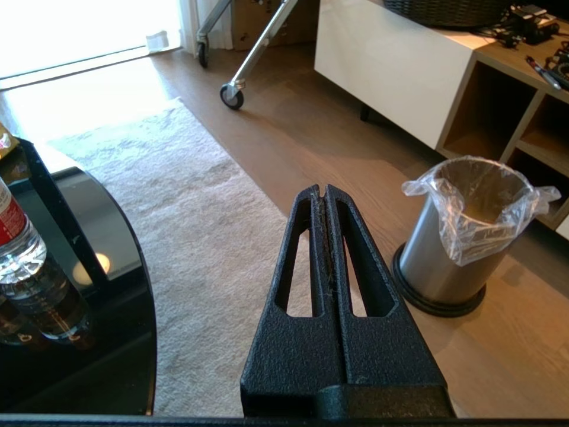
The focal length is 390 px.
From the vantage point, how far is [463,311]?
0.891 metres

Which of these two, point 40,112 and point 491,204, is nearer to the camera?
point 491,204

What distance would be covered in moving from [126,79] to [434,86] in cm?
123.4

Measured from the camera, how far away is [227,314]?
0.889m

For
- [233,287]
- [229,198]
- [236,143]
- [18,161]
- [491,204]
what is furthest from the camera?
[236,143]

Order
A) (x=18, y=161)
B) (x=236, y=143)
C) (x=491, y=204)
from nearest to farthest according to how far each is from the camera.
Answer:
(x=18, y=161)
(x=491, y=204)
(x=236, y=143)

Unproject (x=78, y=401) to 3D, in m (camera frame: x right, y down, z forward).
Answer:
(-0.181, 0.165, 0.339)

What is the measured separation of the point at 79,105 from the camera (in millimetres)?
1488

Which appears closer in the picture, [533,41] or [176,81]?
[533,41]

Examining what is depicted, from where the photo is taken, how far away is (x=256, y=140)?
1369mm

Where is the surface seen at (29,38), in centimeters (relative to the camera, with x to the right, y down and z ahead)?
(-107.6, -73.6, 165.1)

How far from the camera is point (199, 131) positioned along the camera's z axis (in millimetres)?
1379

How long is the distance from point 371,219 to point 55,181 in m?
0.816

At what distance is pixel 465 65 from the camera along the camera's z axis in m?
0.963

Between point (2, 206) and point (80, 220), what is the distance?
0.375 feet

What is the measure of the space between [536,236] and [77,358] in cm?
114.4

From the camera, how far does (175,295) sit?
919 mm

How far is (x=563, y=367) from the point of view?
81.8cm

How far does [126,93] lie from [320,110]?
2.552 feet

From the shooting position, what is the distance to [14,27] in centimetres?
160.3

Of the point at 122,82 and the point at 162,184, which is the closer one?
the point at 162,184

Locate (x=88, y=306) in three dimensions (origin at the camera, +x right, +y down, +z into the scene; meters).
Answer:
(-0.206, 0.098, 0.406)

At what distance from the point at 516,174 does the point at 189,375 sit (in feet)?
2.555
